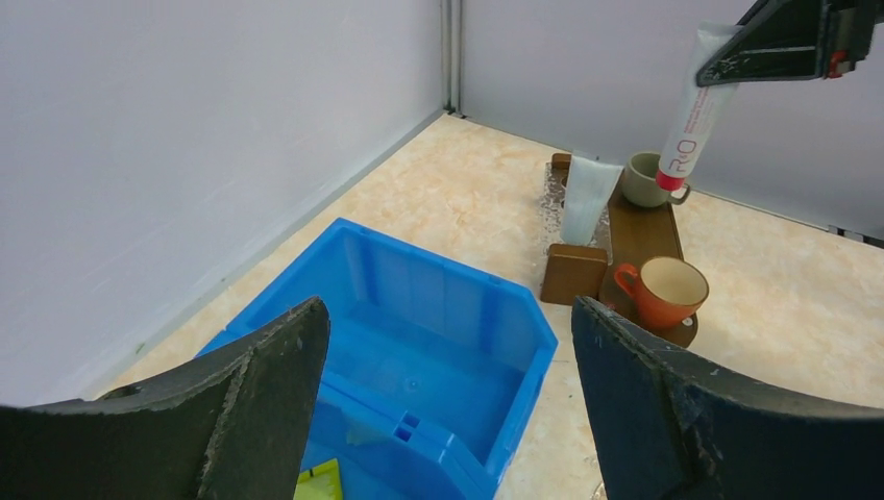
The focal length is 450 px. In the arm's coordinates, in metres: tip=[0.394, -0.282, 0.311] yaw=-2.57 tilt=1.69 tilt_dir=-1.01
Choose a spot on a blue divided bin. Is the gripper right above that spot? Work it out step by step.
Blue divided bin: pixel (443, 343)
Spot straight below the gripper: below the image
Gap right in the image ≈ -0.020 m
Gap up in the image ≈ 0.187 m
Image right, in the arm's axes = (cos(yaw), sin(yaw)) = (cos(-2.57), sin(-2.57)) = (-0.841, -0.541)
Image up, in the arm's axes = (-sin(yaw), cos(yaw)) = (0.541, -0.841)
Move = gap right × image right + gap up × image up = -0.020 × (-0.841, -0.541) + 0.187 × (0.541, -0.841) = (0.118, -0.146) m
Goal = tip + move = (0.394, -0.282) + (0.118, -0.146) = (0.512, -0.428) m
Length of the move = √(0.118² + (-0.146)²) = 0.188 m
Lined up (within 0.02 m)? 0.188 ≥ 0.02, so no
